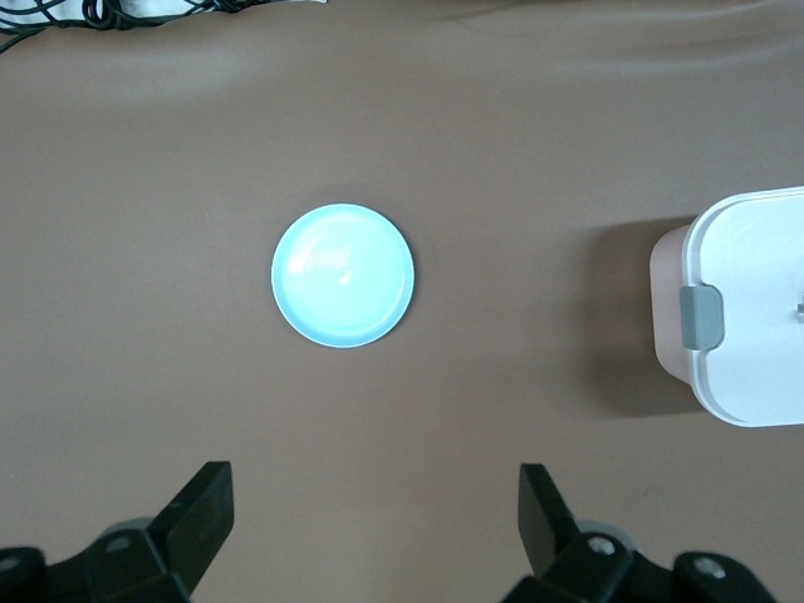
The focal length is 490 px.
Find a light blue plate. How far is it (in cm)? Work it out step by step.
Pixel: (342, 270)
Edges: (292, 225), (393, 326)
Apparent size = sqrt((393 - 292)^2 + (326 - 225)^2) = 143 px
Actual size ≈ 18.6 cm
Distance = focal length * actual size / apparent size = 490 * 18.6 / 143 = 63.7 cm
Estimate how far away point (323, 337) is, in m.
0.641
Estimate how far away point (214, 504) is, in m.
0.137
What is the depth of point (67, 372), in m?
0.666
